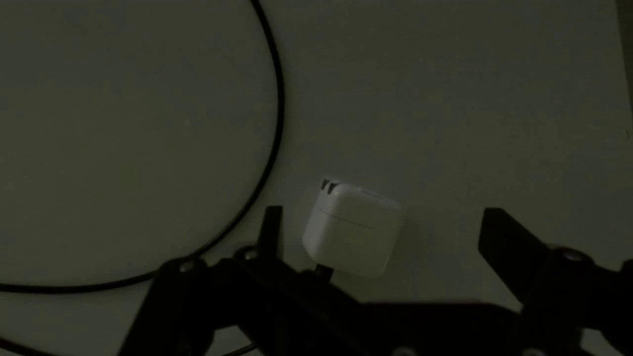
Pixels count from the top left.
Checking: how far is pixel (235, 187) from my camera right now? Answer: 8 inches
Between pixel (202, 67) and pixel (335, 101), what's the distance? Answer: 3 inches
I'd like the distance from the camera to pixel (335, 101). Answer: 8 inches
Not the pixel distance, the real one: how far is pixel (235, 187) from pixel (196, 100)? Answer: 2 inches
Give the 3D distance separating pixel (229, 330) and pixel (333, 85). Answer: 6 inches
